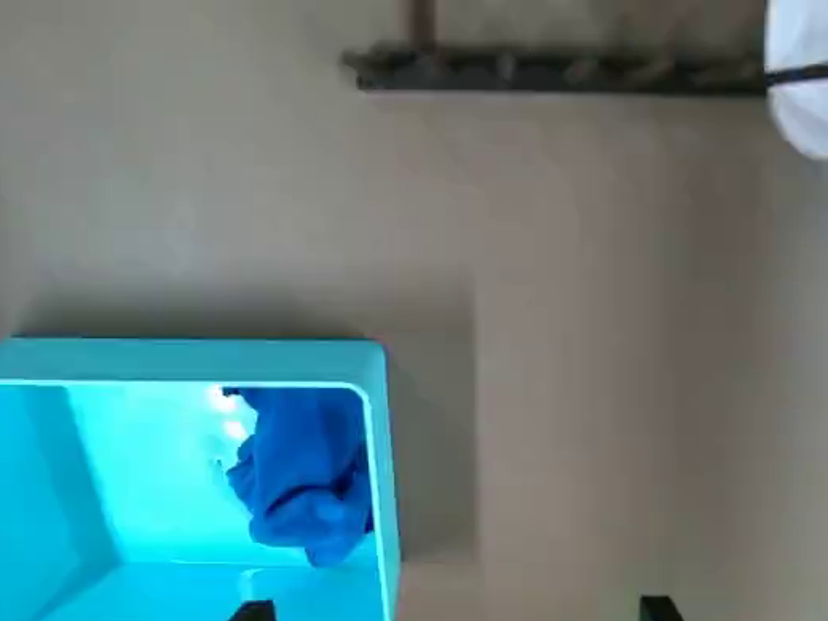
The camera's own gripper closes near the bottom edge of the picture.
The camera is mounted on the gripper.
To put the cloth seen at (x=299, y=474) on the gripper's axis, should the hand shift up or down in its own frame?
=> down
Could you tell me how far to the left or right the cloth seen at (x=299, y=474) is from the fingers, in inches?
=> left: 5.5 inches
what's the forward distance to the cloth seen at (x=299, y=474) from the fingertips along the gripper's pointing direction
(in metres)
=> 0.297 metres
